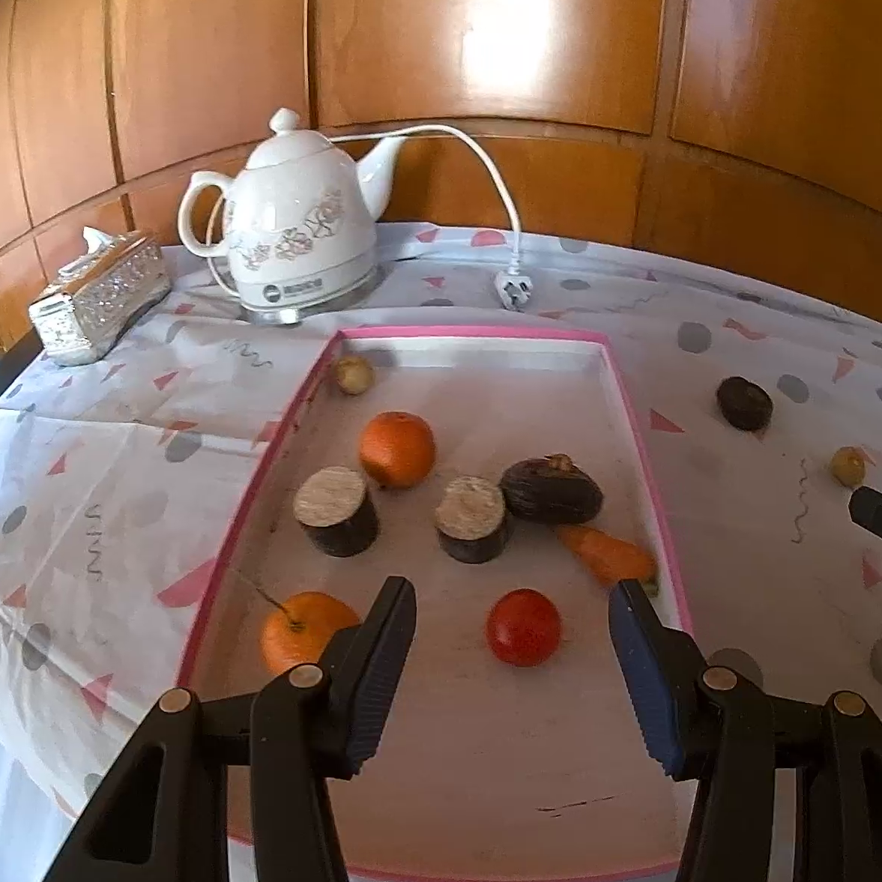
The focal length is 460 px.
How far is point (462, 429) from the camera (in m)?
0.266
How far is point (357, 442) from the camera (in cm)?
25.5
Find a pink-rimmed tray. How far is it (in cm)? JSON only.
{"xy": [503, 776], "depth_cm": 13.7}
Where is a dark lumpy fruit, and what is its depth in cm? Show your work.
Location: (545, 488)
Edge pixels: (502, 491), (599, 488)
Size in pixels = √((599 - 502)² + (491 - 488)²) = 97 px
True size ≈ 4.4 cm
Distance from the camera = focal length · true size / size in pixels = 460 · 4.4 / 97 = 20.9 cm
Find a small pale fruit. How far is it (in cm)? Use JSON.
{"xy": [354, 371], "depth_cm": 27.1}
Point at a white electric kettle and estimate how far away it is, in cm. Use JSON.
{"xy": [303, 208], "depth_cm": 30.9}
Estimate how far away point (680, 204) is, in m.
0.418
